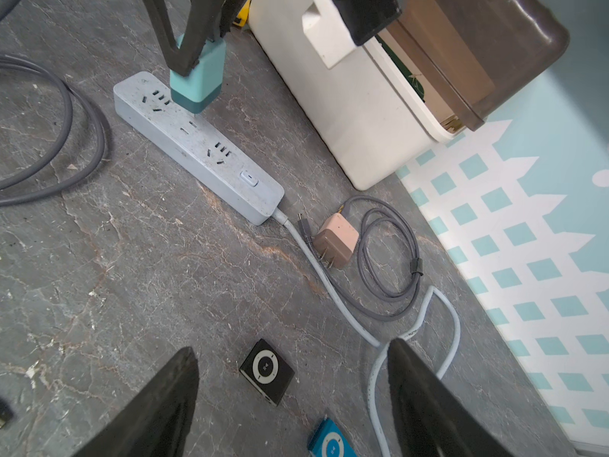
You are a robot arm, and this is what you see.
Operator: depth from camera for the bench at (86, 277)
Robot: approximately 0.174 meters
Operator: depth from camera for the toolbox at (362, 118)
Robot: approximately 0.317 meters
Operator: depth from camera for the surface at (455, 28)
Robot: approximately 0.236 meters
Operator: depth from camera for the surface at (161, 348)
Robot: approximately 0.185 meters
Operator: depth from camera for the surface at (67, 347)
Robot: approximately 0.157 meters
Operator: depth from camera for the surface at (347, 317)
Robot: approximately 0.279 meters
